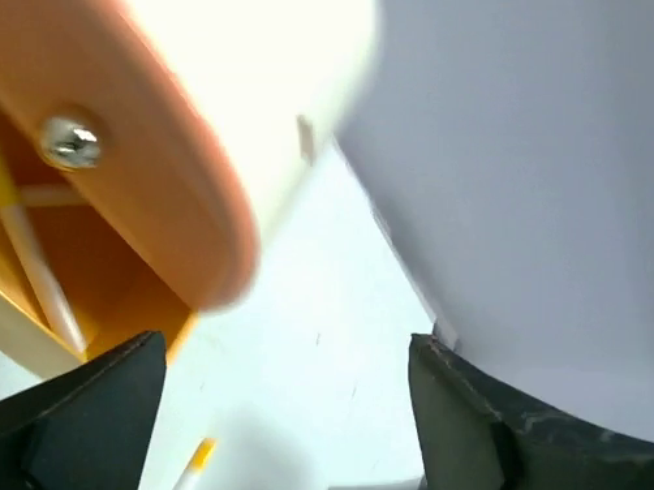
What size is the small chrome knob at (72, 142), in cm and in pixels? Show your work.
Physical size ≈ 2.0 cm
Edges: (41, 142), (99, 142)
Apparent size = 99 - 41 = 58 px
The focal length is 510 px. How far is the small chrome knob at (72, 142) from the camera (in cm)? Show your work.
Distance = focal length * physical size / apparent size = 510 * 2.0 / 58 = 17.6 cm
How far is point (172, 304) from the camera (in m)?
0.28
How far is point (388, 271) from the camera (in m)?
0.78
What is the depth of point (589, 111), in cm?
54.5
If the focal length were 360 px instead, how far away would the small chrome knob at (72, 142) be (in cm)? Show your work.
Distance = focal length * physical size / apparent size = 360 * 2.0 / 58 = 12.4 cm
